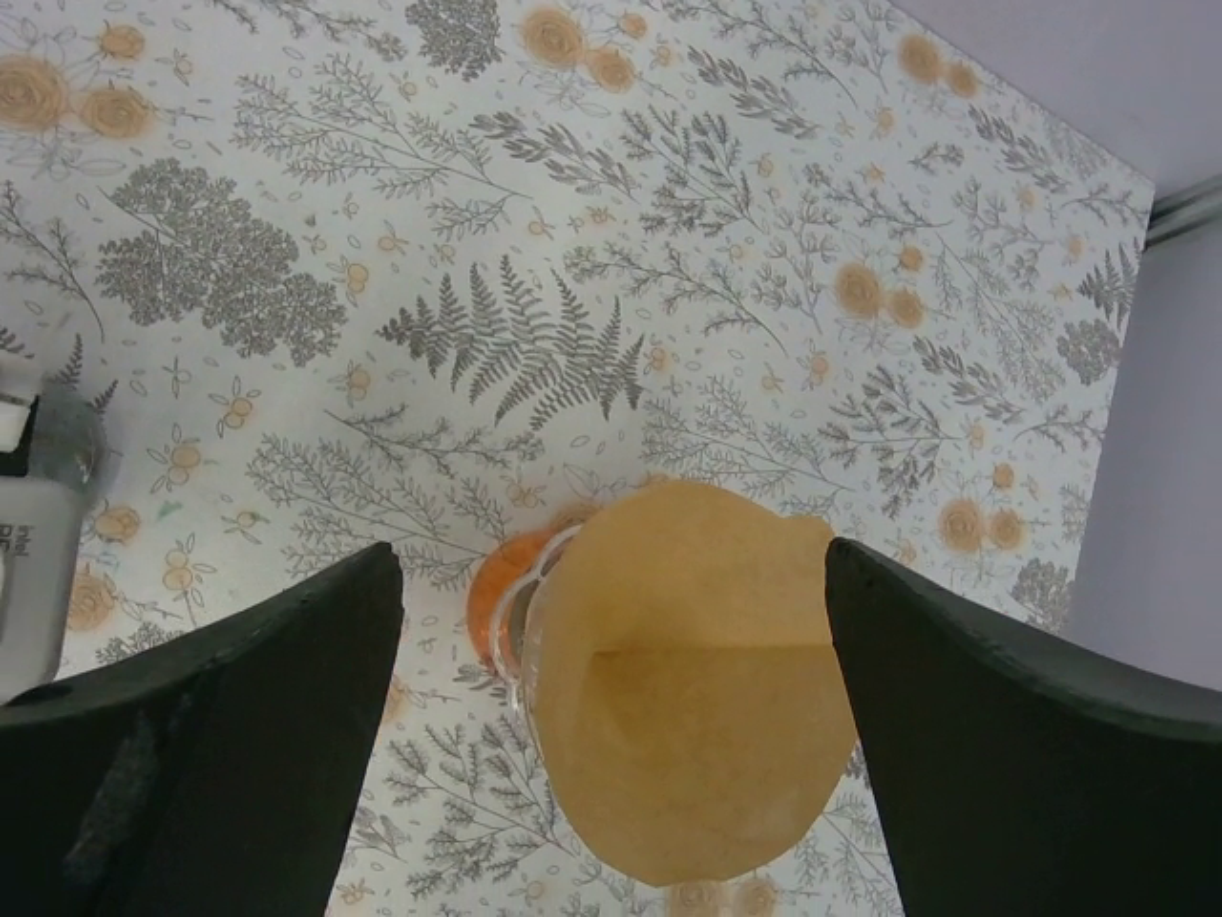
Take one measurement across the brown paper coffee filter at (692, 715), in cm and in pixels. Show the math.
Physical size ≈ 11.1 cm
Opposite edges: (666, 482), (711, 877)
Size in pixels = √((711 - 666)² + (877 - 482)²) = 398 px
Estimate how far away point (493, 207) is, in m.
0.444
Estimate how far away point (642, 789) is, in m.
0.226
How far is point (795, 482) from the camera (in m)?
0.490
